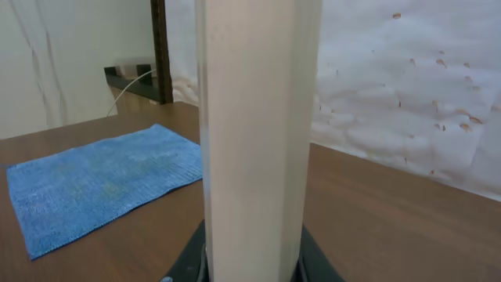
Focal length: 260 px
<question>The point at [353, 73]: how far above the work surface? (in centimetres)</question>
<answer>15.0 centimetres</answer>
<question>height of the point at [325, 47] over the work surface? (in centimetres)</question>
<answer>19.1 centimetres</answer>
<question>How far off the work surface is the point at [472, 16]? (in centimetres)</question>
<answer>23.6 centimetres</answer>
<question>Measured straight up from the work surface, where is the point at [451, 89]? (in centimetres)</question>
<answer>14.2 centimetres</answer>
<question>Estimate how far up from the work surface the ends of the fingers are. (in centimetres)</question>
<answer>15.7 centimetres</answer>
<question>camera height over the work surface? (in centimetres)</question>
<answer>22.8 centimetres</answer>
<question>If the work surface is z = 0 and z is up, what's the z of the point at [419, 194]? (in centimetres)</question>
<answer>0.0 centimetres</answer>
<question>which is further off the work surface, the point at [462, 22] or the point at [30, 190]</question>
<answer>the point at [462, 22]</answer>
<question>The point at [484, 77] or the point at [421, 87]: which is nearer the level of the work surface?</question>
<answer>the point at [421, 87]</answer>
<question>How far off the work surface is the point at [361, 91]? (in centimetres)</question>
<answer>12.1 centimetres</answer>
